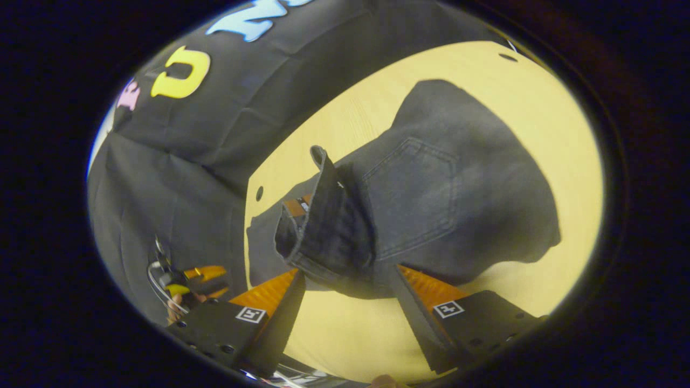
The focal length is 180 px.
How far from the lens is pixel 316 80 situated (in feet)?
1.59

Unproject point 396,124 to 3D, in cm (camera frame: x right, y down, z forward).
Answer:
(6.2, -10.3, 18.9)

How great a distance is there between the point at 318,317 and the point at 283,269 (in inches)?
4.87

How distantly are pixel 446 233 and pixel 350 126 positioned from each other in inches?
11.43

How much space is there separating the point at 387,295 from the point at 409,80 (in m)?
0.41

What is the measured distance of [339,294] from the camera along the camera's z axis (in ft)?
0.73

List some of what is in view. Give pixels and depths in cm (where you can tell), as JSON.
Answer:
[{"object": "cuffs", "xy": [312, 215]}, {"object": "worktop", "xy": [560, 161]}, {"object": "jeans", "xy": [431, 200], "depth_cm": 13.5}, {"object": "booth wall", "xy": [178, 178]}]

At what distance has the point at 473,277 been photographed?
0.309ft

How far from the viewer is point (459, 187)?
118mm

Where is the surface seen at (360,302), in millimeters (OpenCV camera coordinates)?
(21, 163, 198)

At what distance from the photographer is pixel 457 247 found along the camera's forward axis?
0.11m

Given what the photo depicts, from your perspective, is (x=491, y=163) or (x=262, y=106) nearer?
(x=491, y=163)

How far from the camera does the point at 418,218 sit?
14.2 cm

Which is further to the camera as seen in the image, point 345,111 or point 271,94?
point 271,94

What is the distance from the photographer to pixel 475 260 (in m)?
0.10

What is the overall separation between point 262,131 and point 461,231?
2.692 ft

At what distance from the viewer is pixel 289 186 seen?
39.2 cm

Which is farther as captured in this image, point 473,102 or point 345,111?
point 345,111
